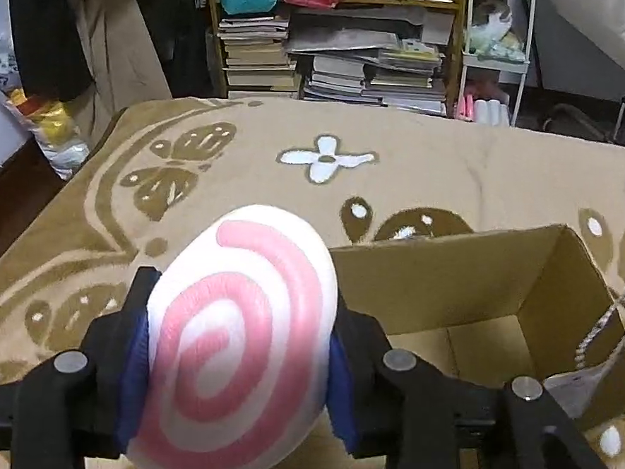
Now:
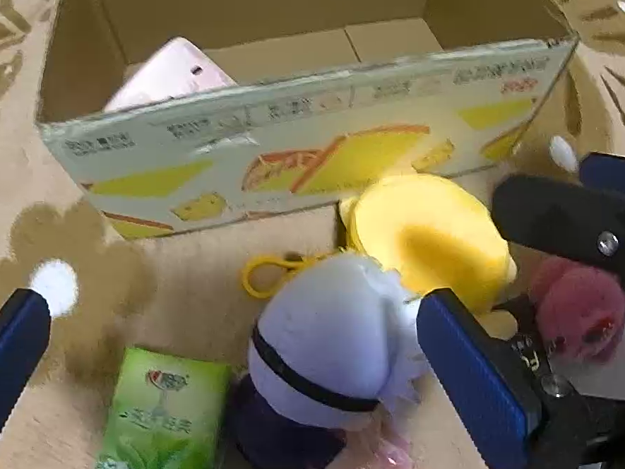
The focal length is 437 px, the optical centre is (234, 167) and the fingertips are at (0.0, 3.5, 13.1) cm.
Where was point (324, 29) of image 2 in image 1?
[429, 329]
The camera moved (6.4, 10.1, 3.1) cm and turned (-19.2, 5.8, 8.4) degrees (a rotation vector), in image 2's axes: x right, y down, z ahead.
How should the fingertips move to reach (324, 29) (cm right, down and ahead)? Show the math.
Match in image 1: (429, 329)
Lens distortion: too large to triangulate
Depth by eye: about 31.3 cm
Right of the camera: about 6.8 cm
Down from the camera: about -10.4 cm
Offset = (right, down, depth) - fingertips = (6.8, -10.4, 31.3) - (0.0, 3.5, 13.1) = (6.8, -13.9, 18.2) cm
If I closed now, would that point be between the fingertips? no
